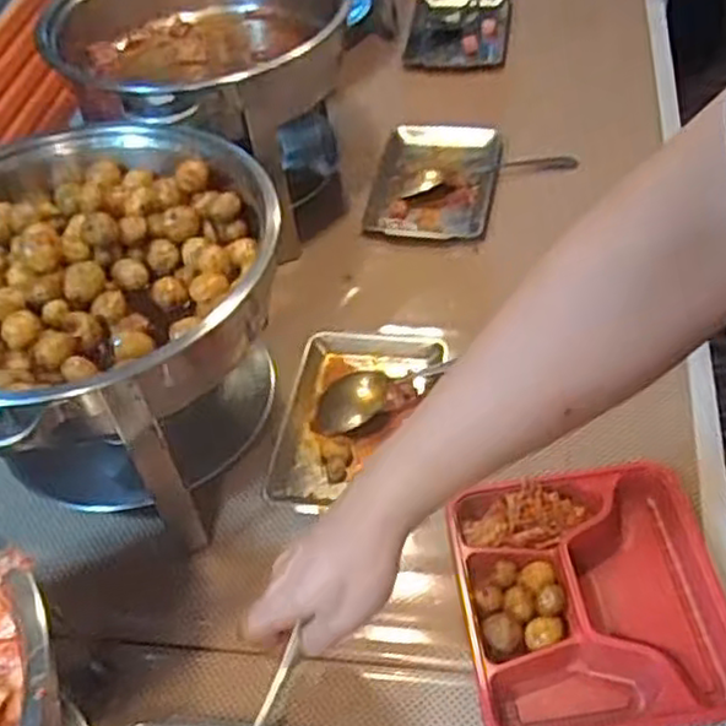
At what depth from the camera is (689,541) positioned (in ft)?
2.126

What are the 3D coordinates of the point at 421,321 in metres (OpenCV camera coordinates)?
(0.059, -0.039, 0.852)

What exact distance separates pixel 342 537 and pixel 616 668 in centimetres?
23.8

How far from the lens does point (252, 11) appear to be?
40.03 inches

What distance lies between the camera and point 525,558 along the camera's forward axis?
25.00 inches

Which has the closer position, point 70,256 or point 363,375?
point 70,256

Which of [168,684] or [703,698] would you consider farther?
[168,684]

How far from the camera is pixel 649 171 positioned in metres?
0.410

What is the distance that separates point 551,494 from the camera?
2.201ft

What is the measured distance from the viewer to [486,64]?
1.183 meters

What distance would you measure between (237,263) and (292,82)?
22.5 centimetres

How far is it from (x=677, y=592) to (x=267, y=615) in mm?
316

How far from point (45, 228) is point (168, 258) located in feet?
0.320

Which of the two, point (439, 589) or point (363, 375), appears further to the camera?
point (363, 375)

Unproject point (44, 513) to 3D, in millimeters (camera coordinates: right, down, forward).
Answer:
(-267, 128, 713)

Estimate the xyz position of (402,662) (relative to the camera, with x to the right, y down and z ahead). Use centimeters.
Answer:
(3.0, 22.6, 61.5)

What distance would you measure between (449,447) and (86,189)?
1.437ft

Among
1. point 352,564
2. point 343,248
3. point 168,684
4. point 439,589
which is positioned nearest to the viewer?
point 352,564

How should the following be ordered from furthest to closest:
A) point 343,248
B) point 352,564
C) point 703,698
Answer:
1. point 343,248
2. point 703,698
3. point 352,564

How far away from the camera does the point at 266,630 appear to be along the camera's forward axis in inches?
20.40

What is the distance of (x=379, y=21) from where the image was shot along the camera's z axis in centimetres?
129.4

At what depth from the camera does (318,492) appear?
2.387 ft

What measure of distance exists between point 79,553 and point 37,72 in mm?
569
